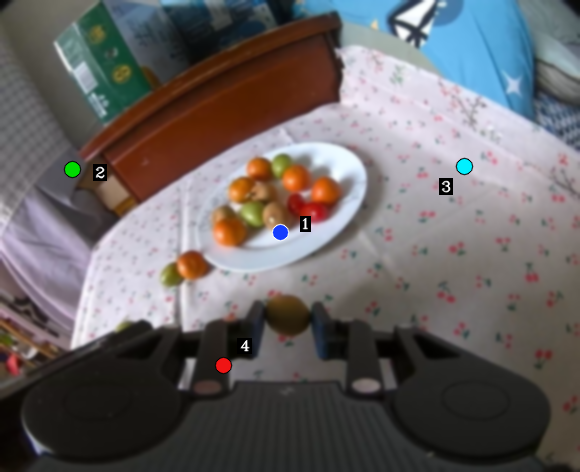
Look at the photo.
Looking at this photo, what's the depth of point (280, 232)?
roughly 10.5 inches
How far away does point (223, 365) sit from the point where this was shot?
roughly 2.6 inches
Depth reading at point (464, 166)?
roughly 9.2 inches
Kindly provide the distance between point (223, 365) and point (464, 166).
roughly 11.5 inches
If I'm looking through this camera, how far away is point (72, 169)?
roughly 20.8 inches
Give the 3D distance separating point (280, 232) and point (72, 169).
roughly 25.5 inches
